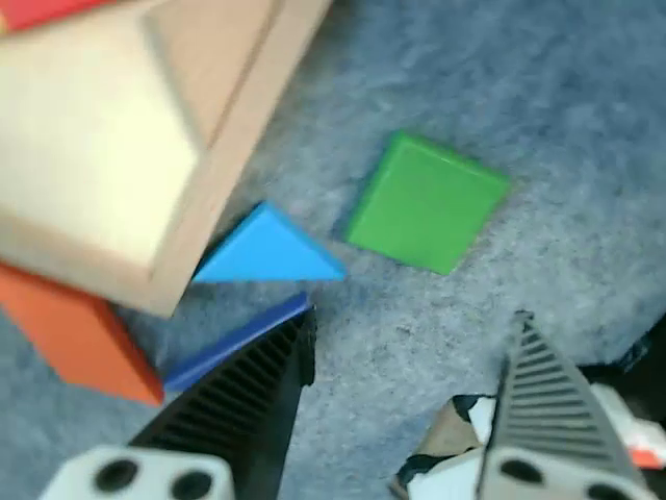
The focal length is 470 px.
Q: Is the tray located at (224,177) more distant from the camera than 0.3 m?
1. Yes
2. No
A: 2.
Q: Is the green square located at (427,203) more distant from the camera than 0.058 m?
1. Yes
2. No
A: 1.
Q: Is the spot at (218,66) more distant from the camera than 0.05 m?
1. Yes
2. No
A: 1.
Q: Is the light blue triangle located at (269,251) more distant from the camera than 0.2 m?
1. Yes
2. No
A: 2.
Q: Is the spot at (34,417) more distant from the camera than 0.1 m?
1. Yes
2. No
A: 1.
Q: Is the spot at (26,413) more distant from the camera than 0.1 m?
1. No
2. Yes
A: 2.
